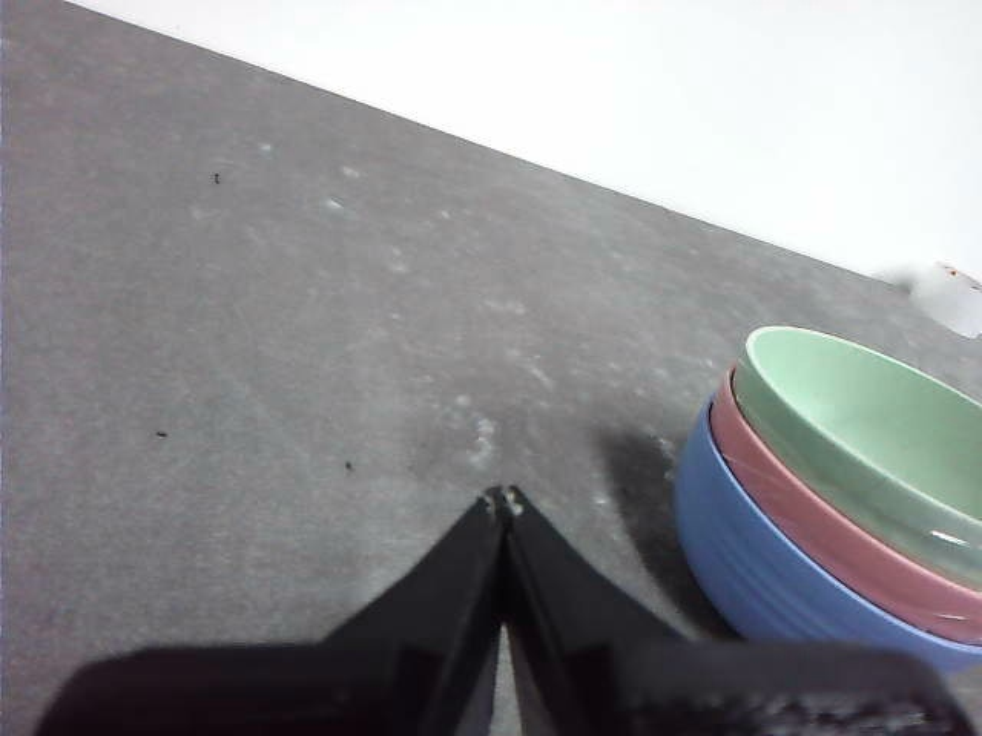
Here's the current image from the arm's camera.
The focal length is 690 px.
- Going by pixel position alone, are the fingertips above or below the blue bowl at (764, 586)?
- above
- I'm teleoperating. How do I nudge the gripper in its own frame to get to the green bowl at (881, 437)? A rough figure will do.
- 19 cm to the right, 9 cm down and 21 cm forward
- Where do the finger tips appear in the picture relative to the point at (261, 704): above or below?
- above
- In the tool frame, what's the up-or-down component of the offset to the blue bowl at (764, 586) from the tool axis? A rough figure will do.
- 10 cm down
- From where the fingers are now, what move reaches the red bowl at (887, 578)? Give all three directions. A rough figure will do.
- 13 cm to the right, 8 cm down and 8 cm forward
